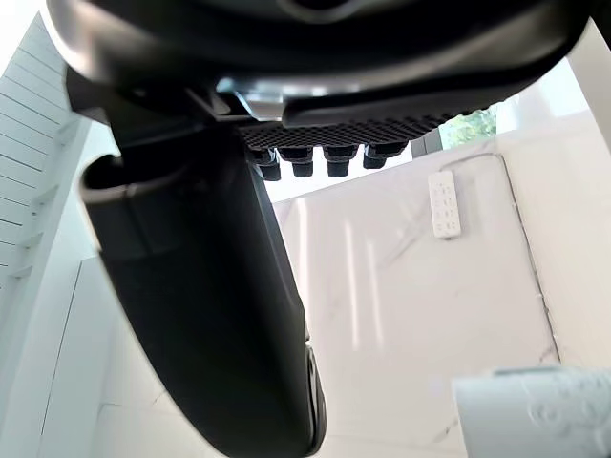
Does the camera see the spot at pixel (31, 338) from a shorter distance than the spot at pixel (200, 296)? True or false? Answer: False.
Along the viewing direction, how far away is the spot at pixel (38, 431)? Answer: 1.235m.
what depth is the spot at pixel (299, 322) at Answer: 0.080m.
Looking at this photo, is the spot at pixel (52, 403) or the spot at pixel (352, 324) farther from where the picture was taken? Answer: The spot at pixel (52, 403).
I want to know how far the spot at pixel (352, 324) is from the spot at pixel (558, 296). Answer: 0.529m.
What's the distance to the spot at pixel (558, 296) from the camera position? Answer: 0.614m.
